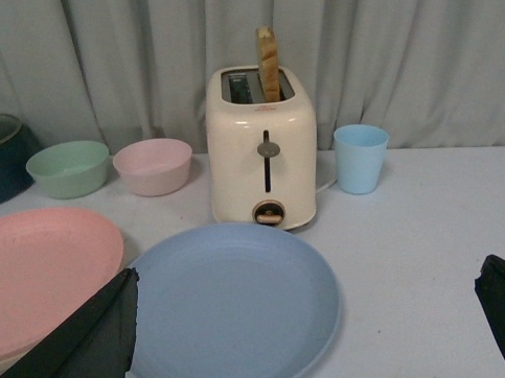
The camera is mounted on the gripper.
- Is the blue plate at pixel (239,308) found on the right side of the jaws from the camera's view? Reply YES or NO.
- NO
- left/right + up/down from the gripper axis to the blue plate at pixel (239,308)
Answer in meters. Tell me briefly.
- Shift 0.027 meters left and 0.258 meters down.
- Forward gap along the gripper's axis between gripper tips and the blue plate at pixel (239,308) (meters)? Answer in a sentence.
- Depth-wise, along the approach, the blue plate at pixel (239,308) lies in front of the fingers by 0.224 meters.
